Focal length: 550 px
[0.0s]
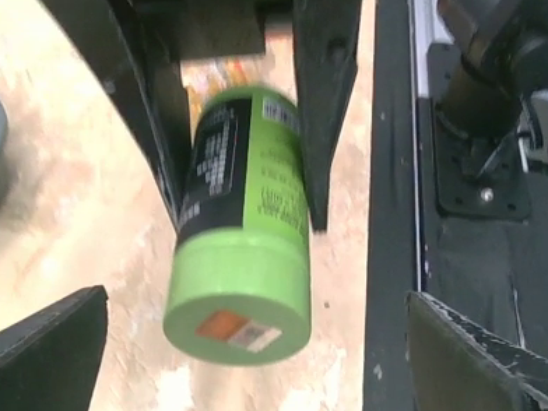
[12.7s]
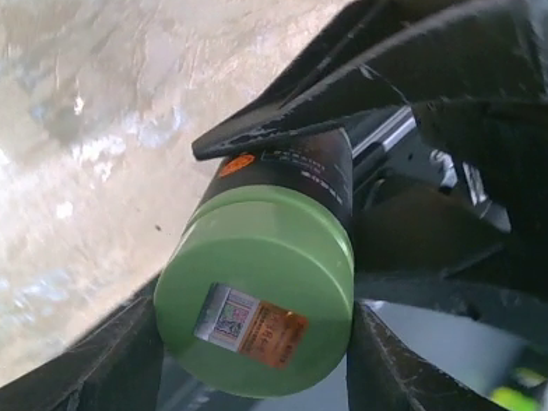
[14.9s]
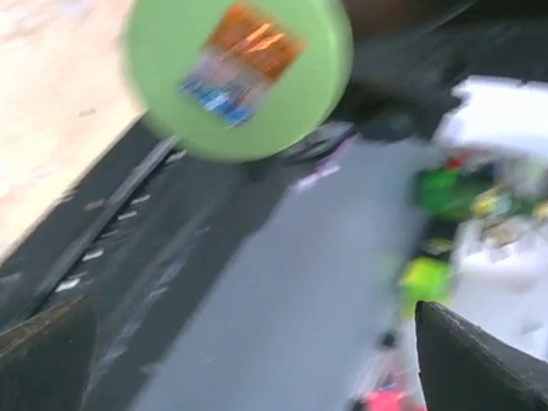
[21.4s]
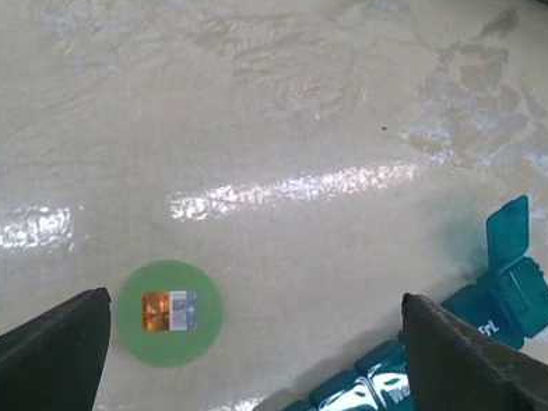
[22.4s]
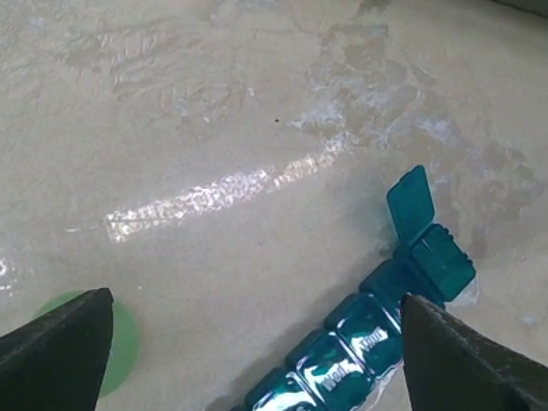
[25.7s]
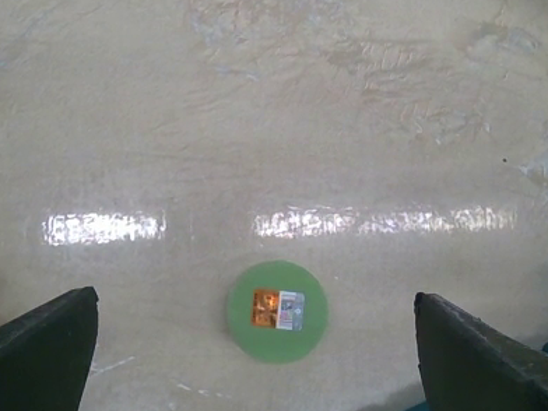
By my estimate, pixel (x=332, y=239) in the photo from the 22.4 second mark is 0.303 meters from the camera.
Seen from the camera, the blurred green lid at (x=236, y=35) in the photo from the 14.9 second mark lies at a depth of 0.120 meters.
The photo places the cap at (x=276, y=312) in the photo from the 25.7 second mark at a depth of 0.260 meters.
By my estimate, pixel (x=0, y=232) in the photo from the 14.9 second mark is 0.286 meters from the camera.
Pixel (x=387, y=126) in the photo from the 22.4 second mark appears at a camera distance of 0.325 meters.
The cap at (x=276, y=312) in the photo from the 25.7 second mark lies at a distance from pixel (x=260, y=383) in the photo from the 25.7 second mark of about 0.041 meters.
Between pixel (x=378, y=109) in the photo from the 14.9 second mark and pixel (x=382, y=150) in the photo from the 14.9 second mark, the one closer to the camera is pixel (x=378, y=109) in the photo from the 14.9 second mark.
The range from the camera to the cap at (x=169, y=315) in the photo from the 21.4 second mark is 0.250 meters.
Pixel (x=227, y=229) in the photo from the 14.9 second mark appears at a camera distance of 0.439 meters.
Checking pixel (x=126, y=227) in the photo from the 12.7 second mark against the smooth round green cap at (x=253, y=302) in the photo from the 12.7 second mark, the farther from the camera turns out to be pixel (x=126, y=227) in the photo from the 12.7 second mark.
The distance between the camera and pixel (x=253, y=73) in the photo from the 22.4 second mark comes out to 0.305 meters.
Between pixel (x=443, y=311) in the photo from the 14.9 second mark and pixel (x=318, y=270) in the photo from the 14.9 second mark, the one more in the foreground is pixel (x=443, y=311) in the photo from the 14.9 second mark.
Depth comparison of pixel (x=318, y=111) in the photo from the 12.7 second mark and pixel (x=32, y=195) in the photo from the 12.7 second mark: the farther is pixel (x=32, y=195) in the photo from the 12.7 second mark.
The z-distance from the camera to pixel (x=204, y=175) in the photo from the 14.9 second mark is 0.406 meters.
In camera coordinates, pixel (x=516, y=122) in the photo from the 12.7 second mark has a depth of 0.141 meters.
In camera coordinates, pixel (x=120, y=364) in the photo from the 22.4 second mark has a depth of 0.244 meters.
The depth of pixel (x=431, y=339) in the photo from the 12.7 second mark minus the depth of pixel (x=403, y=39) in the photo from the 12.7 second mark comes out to 0.475 meters.
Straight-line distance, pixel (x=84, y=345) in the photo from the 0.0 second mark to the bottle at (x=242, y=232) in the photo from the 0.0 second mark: 0.063 meters.
